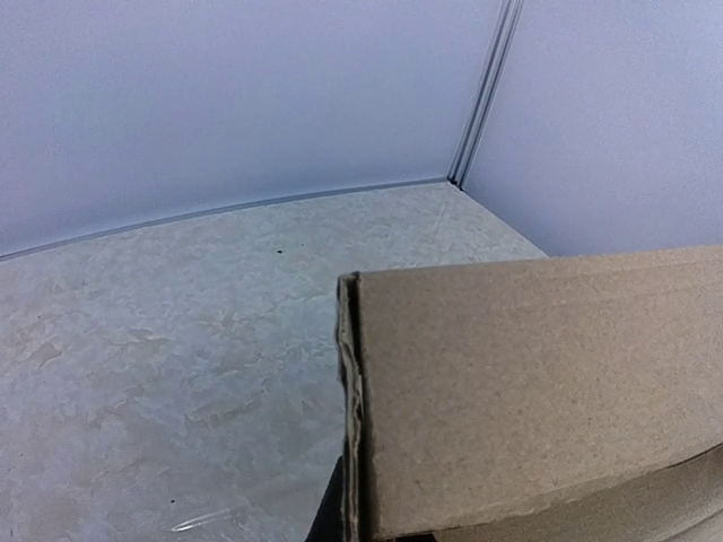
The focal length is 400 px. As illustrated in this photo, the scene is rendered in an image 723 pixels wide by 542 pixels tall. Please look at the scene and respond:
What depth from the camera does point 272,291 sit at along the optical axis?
46.7cm

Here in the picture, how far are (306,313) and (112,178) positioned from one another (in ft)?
1.117

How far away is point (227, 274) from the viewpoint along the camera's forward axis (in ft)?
1.557

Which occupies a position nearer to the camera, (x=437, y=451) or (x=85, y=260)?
(x=437, y=451)

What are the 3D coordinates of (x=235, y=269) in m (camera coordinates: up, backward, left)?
(0.003, -0.485, 0.160)

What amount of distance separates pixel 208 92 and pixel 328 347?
0.380m

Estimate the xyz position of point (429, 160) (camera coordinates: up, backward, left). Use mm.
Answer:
(241, -838, -146)

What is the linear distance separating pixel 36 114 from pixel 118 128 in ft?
0.389

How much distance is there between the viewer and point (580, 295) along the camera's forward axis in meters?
0.066

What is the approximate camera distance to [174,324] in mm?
394

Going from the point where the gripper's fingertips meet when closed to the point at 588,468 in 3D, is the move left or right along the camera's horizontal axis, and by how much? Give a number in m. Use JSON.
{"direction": "right", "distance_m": 0.027}

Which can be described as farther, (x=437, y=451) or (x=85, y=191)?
(x=85, y=191)

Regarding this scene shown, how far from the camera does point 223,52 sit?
46.2cm

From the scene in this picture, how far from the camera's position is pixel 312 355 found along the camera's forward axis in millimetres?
405

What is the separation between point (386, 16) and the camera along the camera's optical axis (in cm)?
55.9

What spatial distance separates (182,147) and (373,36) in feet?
1.143

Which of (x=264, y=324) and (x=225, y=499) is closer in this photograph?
(x=225, y=499)

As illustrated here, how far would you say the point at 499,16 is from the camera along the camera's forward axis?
2.212 feet

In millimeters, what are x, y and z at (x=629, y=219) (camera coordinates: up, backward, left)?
(93, -601, -478)

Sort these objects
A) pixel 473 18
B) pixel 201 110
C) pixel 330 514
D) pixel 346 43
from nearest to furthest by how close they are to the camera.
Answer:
pixel 330 514
pixel 201 110
pixel 346 43
pixel 473 18

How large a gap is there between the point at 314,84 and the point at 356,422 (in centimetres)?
61.4

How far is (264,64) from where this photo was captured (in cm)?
51.0

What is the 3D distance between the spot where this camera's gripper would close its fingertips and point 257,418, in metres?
0.271

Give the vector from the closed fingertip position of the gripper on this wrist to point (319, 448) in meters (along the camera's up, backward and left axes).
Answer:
(-0.103, -0.229, 0.039)

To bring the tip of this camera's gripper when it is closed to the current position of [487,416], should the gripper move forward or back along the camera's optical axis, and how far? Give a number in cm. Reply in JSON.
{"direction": "back", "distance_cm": 4.3}

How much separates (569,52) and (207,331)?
764 millimetres

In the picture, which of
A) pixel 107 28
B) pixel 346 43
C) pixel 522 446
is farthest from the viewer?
pixel 346 43
